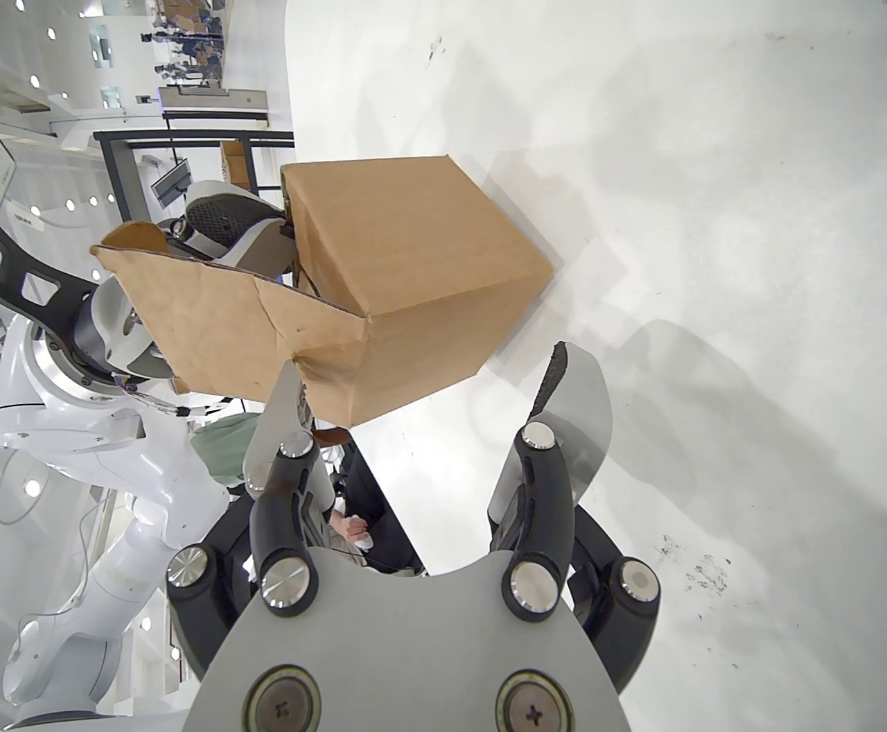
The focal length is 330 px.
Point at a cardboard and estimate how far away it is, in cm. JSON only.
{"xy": [423, 275], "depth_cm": 11.3}
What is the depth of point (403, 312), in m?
0.105
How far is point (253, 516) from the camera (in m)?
0.068
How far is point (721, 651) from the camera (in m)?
0.104
